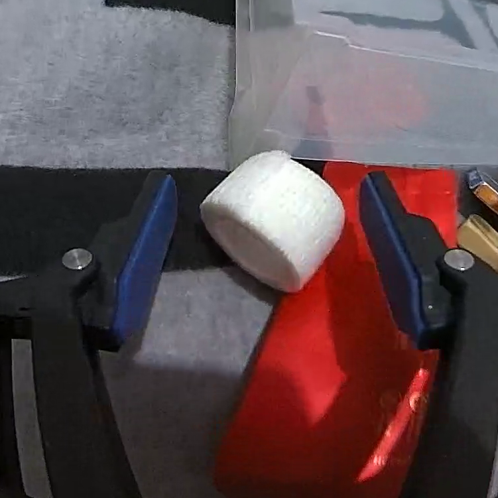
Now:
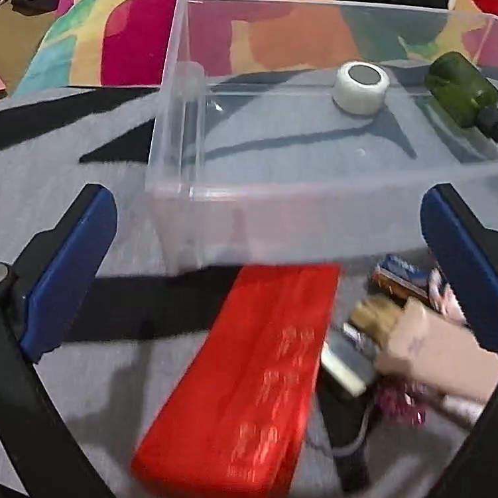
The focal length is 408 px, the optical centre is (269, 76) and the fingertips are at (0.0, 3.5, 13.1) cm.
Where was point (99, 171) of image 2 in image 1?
[133, 17]
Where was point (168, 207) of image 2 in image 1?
[302, 46]
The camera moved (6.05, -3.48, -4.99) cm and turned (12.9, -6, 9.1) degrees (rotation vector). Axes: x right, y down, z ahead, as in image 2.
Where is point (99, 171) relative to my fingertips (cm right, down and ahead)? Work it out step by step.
In image 1: (133, 17)
Lens distortion: too large to triangulate
Depth ~ 22.0 cm
Right of the camera ~ -10.0 cm
Down from the camera ~ 5.5 cm
From the fingertips = (right, down, depth) - fingertips = (-10.0, 5.5, 22.0) - (0.0, 3.5, 13.1) = (-10.0, 2.0, 8.9) cm
Between the fingers? no
